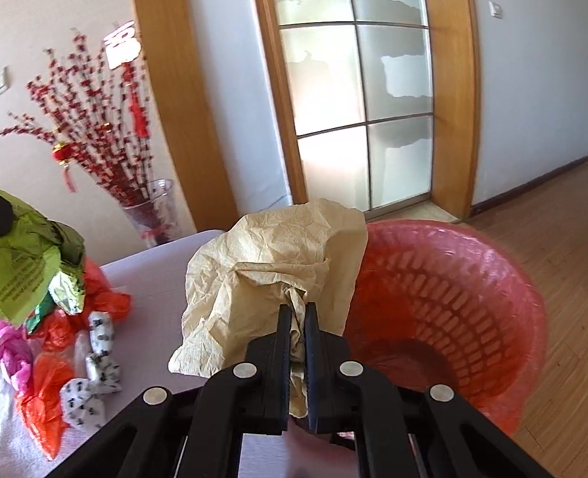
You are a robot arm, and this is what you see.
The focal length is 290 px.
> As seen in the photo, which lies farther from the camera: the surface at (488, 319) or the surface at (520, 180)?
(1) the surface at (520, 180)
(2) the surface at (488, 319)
(1)
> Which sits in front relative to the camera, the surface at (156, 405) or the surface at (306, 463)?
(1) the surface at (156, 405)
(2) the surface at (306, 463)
(1)
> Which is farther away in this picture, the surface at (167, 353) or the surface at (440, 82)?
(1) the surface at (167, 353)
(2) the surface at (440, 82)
(2)
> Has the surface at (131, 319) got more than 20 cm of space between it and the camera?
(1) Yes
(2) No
(1)
